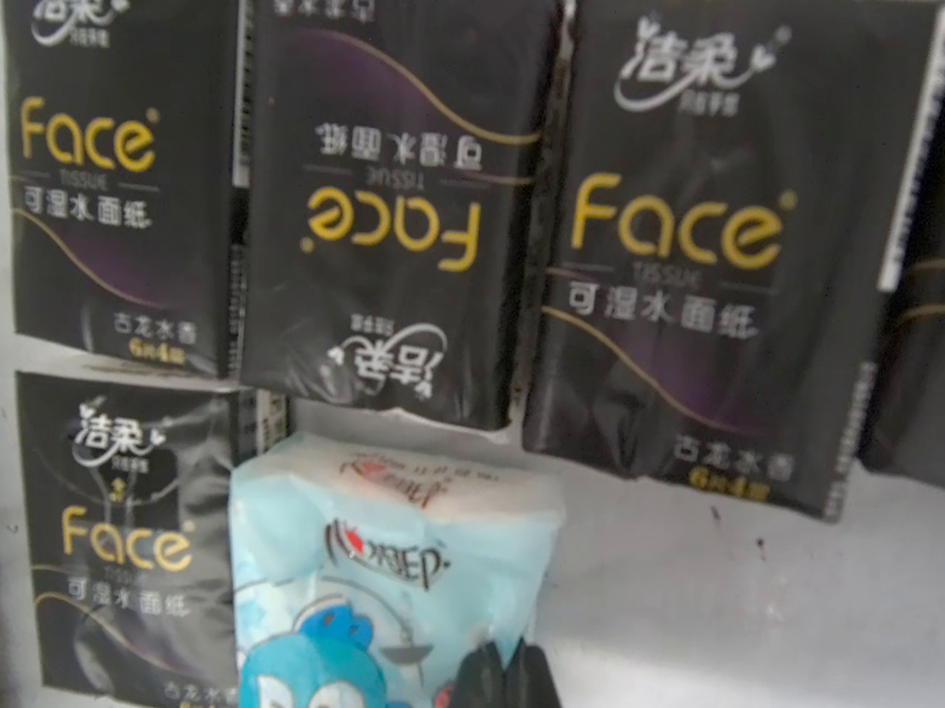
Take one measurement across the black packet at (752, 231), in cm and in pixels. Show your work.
True span ≈ 4.3 cm
Edge pixels: (560, 191), (899, 263)
Span in the image = sqrt((899 - 560)^2 + (263 - 191)^2) = 347 px
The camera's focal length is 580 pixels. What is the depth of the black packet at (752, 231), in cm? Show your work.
Distance from the camera = focal length * true span / span in the image = 580 * 4.3 / 347 = 7.2 cm
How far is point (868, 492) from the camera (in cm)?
9.8
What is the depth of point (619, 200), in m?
0.077
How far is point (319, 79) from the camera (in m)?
0.084
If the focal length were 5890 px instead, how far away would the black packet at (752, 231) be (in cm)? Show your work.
Distance from the camera = focal length * true span / span in the image = 5890 * 4.3 / 347 = 73.0 cm
